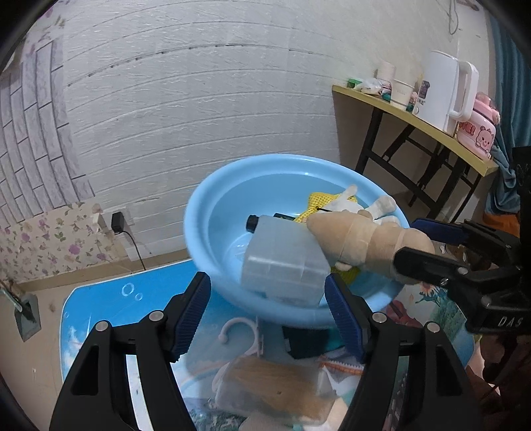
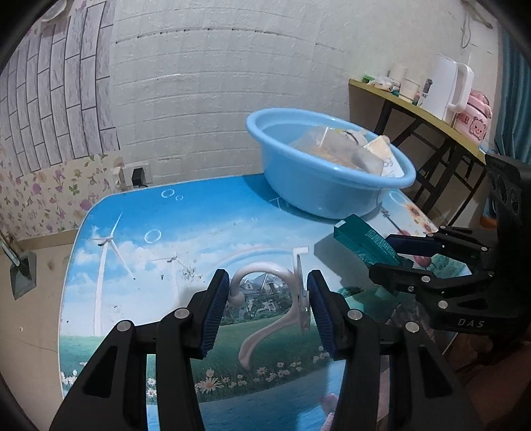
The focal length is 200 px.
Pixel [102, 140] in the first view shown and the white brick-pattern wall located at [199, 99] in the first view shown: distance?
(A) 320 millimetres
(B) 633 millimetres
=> (A)
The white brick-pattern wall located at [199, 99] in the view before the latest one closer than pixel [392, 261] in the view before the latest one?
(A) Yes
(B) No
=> (B)
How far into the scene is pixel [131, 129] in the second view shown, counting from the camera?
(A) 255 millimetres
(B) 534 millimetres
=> (B)
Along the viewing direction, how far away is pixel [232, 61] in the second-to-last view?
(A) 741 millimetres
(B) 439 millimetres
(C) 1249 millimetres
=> (B)
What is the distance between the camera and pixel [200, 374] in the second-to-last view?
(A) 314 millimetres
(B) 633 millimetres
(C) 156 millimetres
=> (C)
